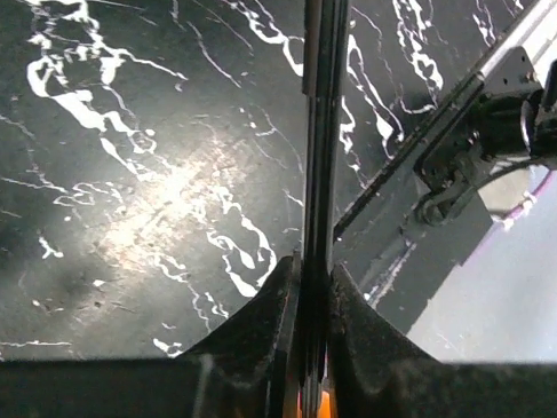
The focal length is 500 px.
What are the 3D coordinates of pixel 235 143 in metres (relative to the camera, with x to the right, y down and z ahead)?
(-0.029, -0.046, 0.351)

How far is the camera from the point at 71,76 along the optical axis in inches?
11.75

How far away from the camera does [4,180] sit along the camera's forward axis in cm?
28.5

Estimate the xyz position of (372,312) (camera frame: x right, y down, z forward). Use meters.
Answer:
(0.019, 0.020, 0.096)

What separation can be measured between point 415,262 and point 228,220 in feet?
0.616

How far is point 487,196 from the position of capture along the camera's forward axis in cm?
48.6

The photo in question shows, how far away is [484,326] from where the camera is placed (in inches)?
19.48

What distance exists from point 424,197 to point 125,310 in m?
0.272

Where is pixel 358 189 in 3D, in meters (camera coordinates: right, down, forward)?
(0.067, -0.016, 0.407)

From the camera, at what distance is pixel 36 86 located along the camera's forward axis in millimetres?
290

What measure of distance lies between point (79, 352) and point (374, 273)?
23.3 cm

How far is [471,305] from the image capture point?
0.482 metres

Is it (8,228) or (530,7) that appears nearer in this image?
(8,228)

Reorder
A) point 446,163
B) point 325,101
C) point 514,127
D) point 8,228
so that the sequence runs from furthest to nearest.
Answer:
1. point 446,163
2. point 514,127
3. point 8,228
4. point 325,101

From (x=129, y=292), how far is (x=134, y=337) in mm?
29

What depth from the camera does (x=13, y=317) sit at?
0.954ft

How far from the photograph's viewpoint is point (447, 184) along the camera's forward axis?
44.9 cm

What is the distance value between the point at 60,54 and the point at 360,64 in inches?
8.80

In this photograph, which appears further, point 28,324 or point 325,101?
point 28,324

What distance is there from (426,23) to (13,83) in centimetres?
33.4

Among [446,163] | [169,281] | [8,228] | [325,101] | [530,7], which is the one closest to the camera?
[325,101]

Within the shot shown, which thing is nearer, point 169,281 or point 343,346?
point 343,346

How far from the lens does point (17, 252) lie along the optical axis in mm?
290
